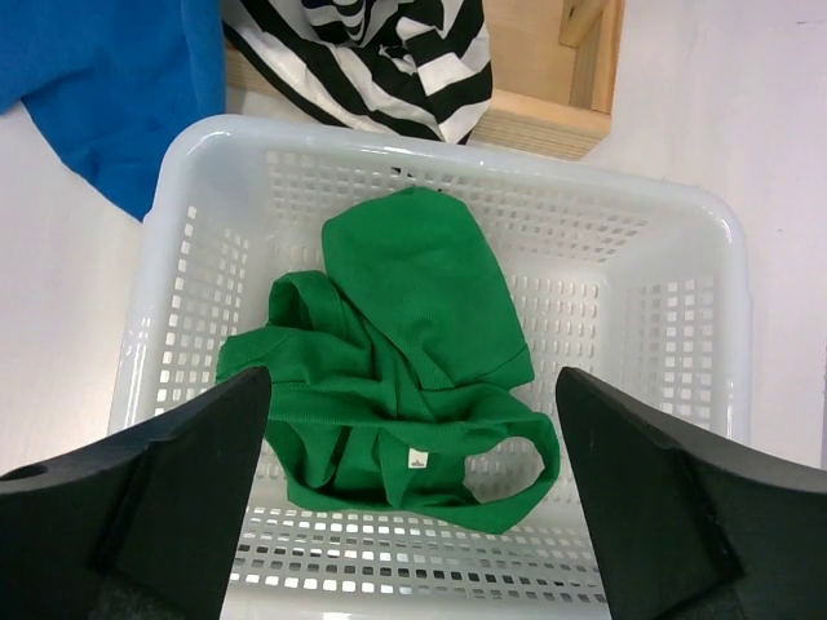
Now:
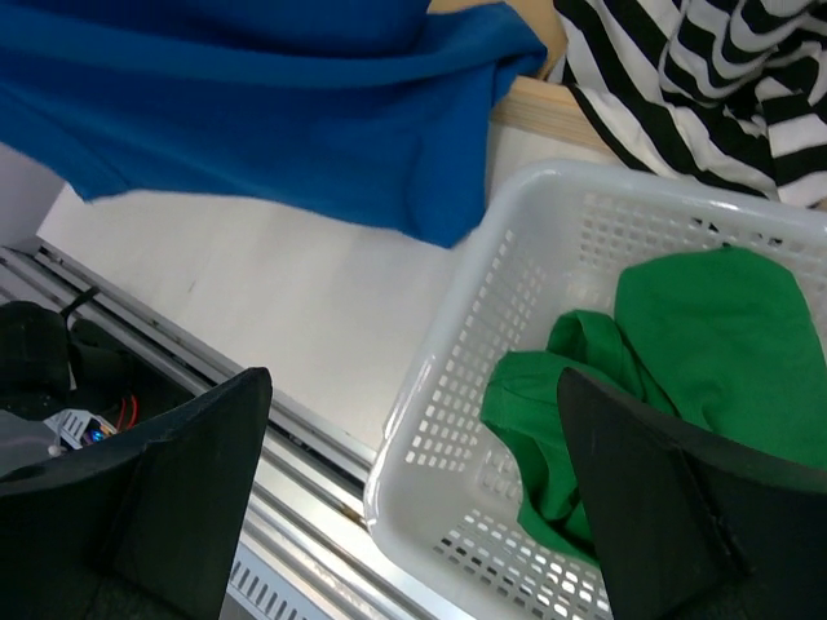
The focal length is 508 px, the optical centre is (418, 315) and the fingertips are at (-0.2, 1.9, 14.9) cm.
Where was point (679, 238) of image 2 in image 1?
[367, 185]
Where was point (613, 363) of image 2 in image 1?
[336, 322]
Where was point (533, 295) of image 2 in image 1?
[239, 266]
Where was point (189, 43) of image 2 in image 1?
out of view
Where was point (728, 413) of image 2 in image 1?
[443, 343]
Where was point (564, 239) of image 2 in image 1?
[257, 201]
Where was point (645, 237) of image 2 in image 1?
[336, 187]
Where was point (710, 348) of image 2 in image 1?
[416, 286]
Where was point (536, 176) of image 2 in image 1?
[205, 140]
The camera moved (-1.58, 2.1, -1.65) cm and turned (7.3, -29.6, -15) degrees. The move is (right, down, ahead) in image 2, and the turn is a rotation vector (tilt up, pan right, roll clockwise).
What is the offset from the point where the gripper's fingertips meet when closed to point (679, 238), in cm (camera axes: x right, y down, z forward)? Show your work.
Match in image 1: (367, 185)
Lens distortion: small
Corrected for the turn = (367, 185) rotated by (-7.3, 29.6, 15) degrees = (669, 271)
Disparity in y = 271 - 238 = 33 px
Pixels from centre = 271 - 315 = -44 px
Depth = (focal length * move down - pixels from centre * move ahead) / disparity = (508 * 2.1 - (-44) * (-1.65)) / 33 = (1066.8 - 72.6) / 33 = 994.2 / 33 = 30.1 cm
Right of the camera = (x - centre x) * depth / focal length = (679 - 418) * 30.1 / 508 = 15.5 cm
Down from the camera = (y - centre y) * depth / focal length = (238 - 315) * 30.1 / 508 = -4.6 cm
Offset = (right, down, depth) - fingertips = (15.5, -4.6, 30.1) - (-0.2, 1.9, 14.9) = (15.7, -6.5, 15.2) cm
Is that point where the fingertips would close? no
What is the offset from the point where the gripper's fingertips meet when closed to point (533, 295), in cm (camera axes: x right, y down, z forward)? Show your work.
Match in image 1: (239, 266)
Lens distortion: small
Corrected for the turn = (239, 266) rotated by (-7.3, 29.6, 15) degrees = (516, 324)
Disparity in y = 324 - 295 = 29 px
Pixels from centre = 324 - 315 = 9 px
Depth = (focal length * move down - pixels from centre * move ahead) / disparity = (508 * 2.1 - 9 * (-1.65)) / 29 = (1066.8 - (-14.85)) / 29 = 1081.65 / 29 = 37.3 cm
Right of the camera = (x - centre x) * depth / focal length = (533 - 418) * 37.3 / 508 = 8.4 cm
Down from the camera = (y - centre y) * depth / focal length = (295 - 315) * 37.3 / 508 = -1.5 cm
Offset = (right, down, depth) - fingertips = (8.4, -1.5, 37.3) - (-0.2, 1.9, 14.9) = (8.6, -3.4, 22.4) cm
Is that point where the fingertips would close? no
